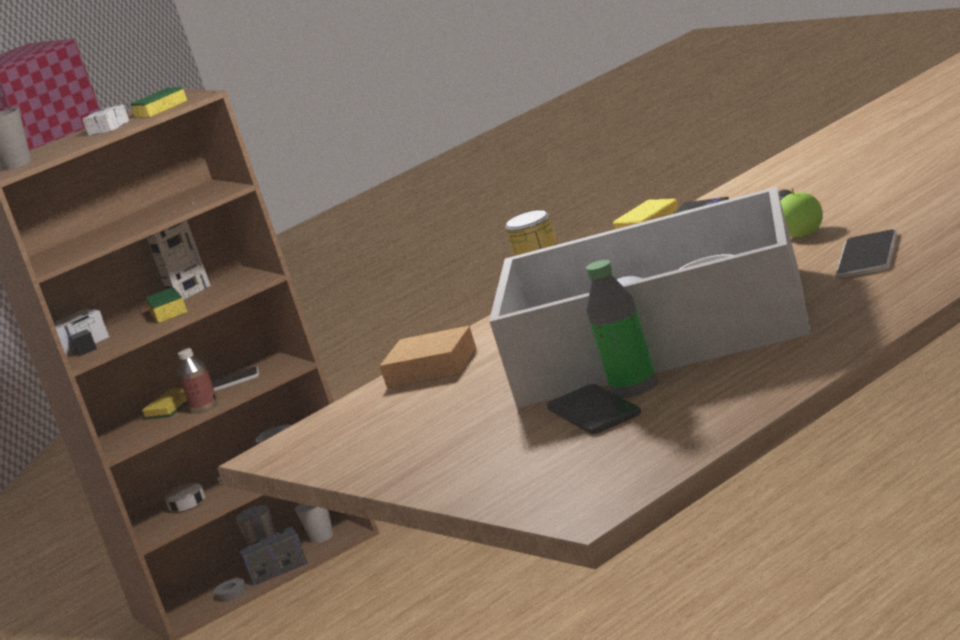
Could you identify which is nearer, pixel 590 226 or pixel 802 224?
pixel 802 224

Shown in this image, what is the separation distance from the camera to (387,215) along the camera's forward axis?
7596 mm

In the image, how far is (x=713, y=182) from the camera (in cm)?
669.5

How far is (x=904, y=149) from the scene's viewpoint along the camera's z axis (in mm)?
3182

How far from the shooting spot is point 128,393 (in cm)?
465.1

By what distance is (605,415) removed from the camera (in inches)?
97.55

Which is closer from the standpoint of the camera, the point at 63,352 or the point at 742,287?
the point at 742,287

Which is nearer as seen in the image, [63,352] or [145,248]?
[63,352]

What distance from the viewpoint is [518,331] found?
2.585m

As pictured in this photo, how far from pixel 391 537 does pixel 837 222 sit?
6.598 feet

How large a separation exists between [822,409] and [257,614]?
2.389m

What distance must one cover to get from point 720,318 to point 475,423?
1.099 feet

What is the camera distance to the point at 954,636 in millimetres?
3549

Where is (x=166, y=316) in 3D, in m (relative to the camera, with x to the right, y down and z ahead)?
(-0.682, -0.008, 4.499)

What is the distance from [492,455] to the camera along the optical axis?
2489 mm

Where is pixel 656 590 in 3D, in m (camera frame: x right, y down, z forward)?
(0.346, 0.530, 4.056)

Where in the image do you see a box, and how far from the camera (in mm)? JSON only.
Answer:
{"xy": [428, 357], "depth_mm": 2812}

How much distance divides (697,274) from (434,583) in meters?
1.995
